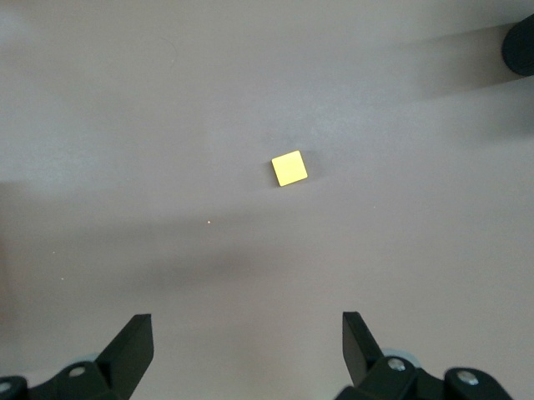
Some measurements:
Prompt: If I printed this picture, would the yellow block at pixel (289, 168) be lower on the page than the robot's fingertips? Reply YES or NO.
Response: NO.

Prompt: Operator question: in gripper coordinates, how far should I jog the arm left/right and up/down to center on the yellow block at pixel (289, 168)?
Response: 5.0 centimeters right, 7.0 centimeters up.

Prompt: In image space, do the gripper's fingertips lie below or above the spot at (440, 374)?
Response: Above.

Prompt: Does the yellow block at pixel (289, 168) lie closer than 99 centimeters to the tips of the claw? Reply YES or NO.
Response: YES.

